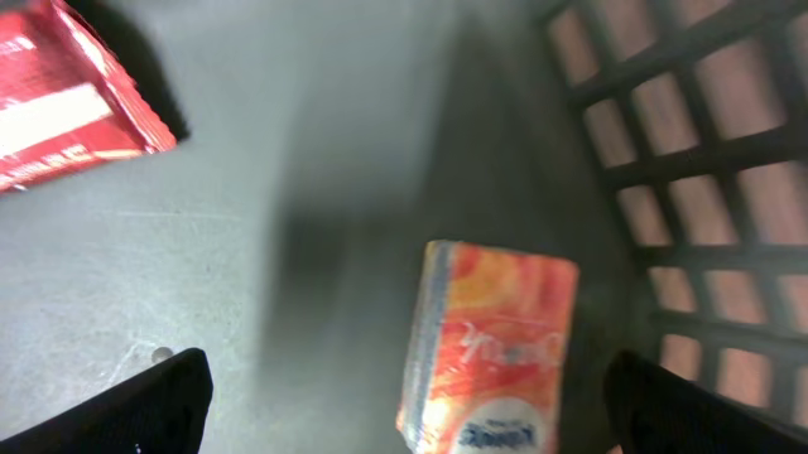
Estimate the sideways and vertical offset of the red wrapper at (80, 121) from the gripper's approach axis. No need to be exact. Left: 10 cm and up: 5 cm.
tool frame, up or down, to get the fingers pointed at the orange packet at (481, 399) Down.
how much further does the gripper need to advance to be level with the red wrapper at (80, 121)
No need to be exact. About 5 cm.
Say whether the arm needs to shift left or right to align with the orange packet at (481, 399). Right.
